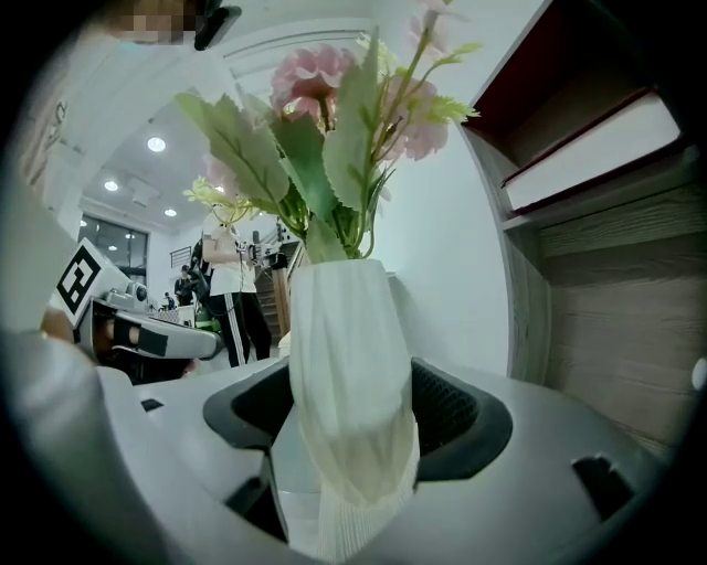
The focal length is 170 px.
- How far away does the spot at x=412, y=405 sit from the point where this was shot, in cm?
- It's 9.1 cm away.
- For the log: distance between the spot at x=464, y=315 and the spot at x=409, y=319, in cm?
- Looks like 52.9 cm.
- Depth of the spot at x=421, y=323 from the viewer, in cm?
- 82.6 cm.
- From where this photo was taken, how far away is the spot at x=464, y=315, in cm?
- Approximately 47.8 cm.
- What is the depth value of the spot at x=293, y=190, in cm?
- About 9.4 cm.
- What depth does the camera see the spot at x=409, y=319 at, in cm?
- I'd estimate 99.2 cm.
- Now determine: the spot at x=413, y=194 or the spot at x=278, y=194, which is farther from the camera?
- That would be the spot at x=413, y=194.
